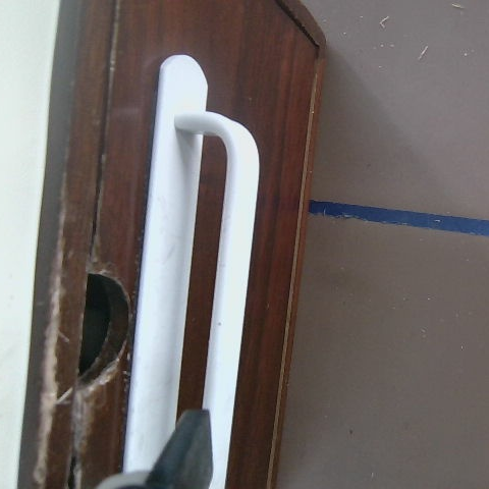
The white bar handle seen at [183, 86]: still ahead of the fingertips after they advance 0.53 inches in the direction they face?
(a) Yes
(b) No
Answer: (a)
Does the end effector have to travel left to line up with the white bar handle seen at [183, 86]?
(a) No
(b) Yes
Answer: (b)
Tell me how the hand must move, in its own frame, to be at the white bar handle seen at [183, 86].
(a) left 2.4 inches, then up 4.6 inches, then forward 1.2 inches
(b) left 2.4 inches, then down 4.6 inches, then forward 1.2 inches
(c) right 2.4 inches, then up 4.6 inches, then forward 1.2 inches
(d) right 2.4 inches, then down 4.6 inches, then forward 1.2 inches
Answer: (a)
